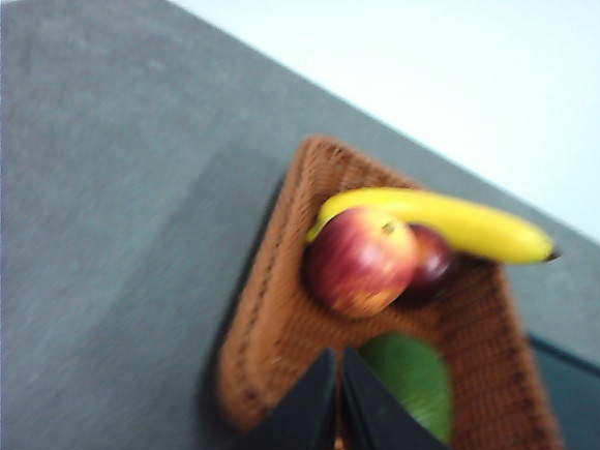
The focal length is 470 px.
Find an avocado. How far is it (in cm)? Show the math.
Position in the image: (413, 382)
Endpoints: (382, 335), (451, 417)
Span in the image = √((451 - 382)² + (417 - 335)²) = 107 px
True span ≈ 5.6 cm
Depth = focal length × true span / span in the image = 470 × 5.6 / 107 = 24.6 cm
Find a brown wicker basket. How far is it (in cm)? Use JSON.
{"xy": [256, 342], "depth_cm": 20.8}
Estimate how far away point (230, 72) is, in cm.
56.4
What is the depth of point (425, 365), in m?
0.257
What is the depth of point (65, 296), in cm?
24.7
